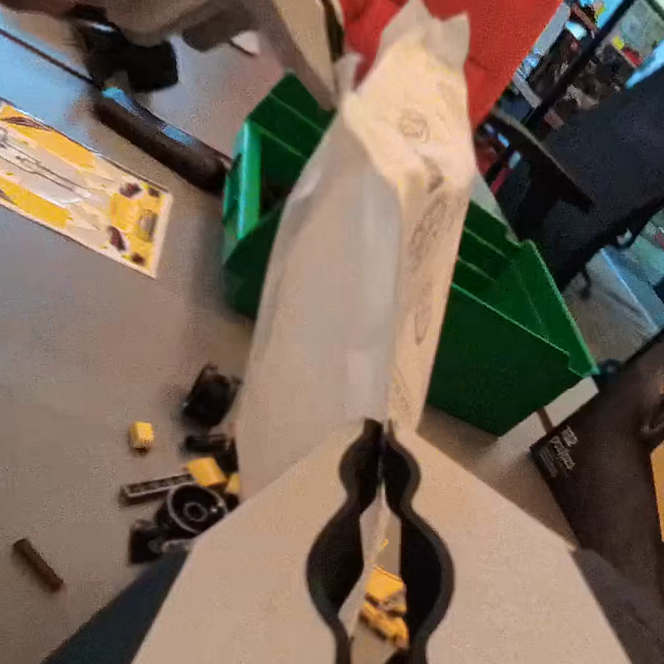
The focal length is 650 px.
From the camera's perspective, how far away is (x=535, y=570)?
0.277ft

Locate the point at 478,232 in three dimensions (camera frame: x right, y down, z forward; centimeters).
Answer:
(14.7, -8.8, 67.3)

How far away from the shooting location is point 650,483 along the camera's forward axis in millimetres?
480

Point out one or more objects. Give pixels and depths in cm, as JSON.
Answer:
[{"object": "bag", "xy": [361, 257], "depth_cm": 13.2}, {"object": "sticker sheet", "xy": [41, 181], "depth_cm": 46.5}]

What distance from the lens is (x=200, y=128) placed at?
26.38 inches

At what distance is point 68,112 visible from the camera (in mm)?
554

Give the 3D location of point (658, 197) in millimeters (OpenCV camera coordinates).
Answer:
(584, -222, 1202)

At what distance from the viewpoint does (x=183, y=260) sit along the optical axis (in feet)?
1.612

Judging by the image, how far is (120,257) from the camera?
45.1 cm

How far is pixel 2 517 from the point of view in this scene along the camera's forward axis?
0.267 m

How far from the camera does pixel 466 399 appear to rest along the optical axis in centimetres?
53.6
